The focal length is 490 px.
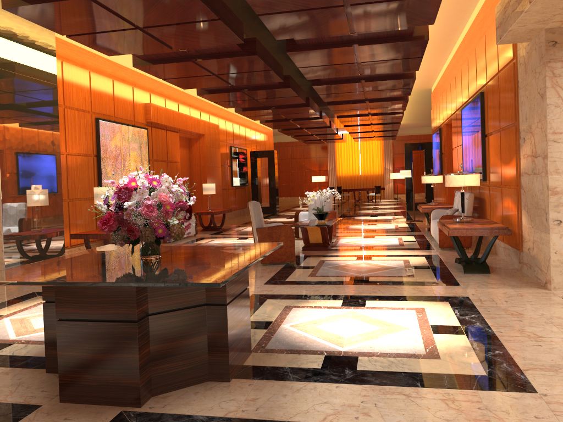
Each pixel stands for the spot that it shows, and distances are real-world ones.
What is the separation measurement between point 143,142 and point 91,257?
7.68 metres

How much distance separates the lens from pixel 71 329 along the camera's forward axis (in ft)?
9.29

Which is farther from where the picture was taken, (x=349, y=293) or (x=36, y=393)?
(x=349, y=293)

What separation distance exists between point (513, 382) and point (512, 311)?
1664mm

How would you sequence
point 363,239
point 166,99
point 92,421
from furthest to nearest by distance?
point 166,99 → point 363,239 → point 92,421

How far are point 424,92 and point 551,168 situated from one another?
12456 millimetres

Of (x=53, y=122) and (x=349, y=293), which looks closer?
(x=349, y=293)

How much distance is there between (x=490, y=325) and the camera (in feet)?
13.2

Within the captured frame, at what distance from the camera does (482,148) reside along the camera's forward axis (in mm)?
7883

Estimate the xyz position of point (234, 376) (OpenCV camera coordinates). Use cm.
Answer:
(-30, 120, 316)

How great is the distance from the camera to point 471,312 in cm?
441

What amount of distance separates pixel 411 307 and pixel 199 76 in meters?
6.24

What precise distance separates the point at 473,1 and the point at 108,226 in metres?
7.53

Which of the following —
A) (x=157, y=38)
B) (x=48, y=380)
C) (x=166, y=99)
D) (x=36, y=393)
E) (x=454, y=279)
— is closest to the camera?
(x=36, y=393)

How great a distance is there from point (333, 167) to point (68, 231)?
22.8 metres

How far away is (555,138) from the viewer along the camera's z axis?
505 cm

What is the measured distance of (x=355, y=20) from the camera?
625cm

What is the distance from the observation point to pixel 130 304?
2.75 meters

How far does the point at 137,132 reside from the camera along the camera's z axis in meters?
10.6

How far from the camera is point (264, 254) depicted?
341cm

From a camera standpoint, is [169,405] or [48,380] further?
[48,380]

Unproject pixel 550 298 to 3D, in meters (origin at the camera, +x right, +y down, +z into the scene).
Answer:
(2.65, 1.06, 4.80)

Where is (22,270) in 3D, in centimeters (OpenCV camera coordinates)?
(-165, 50, 310)
